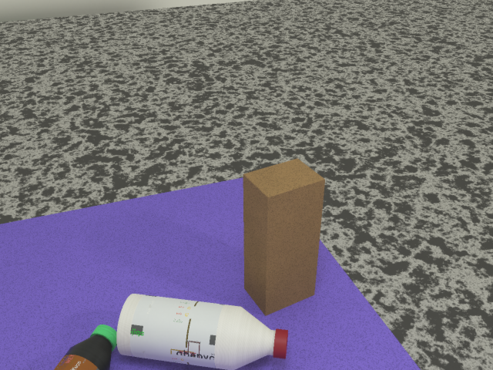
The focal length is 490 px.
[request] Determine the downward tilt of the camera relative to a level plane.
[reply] 32°
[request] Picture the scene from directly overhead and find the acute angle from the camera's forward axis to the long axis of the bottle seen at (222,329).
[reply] 80°
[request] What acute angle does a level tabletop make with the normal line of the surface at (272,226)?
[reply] 0°
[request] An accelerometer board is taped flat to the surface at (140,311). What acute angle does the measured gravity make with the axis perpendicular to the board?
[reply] 14°
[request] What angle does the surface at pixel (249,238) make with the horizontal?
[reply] 90°
